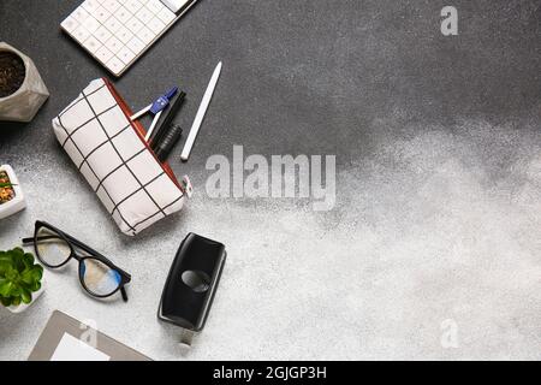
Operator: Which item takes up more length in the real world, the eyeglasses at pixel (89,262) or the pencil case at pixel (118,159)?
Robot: The pencil case.
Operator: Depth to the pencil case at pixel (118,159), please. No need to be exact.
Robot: Looks like 5 feet.
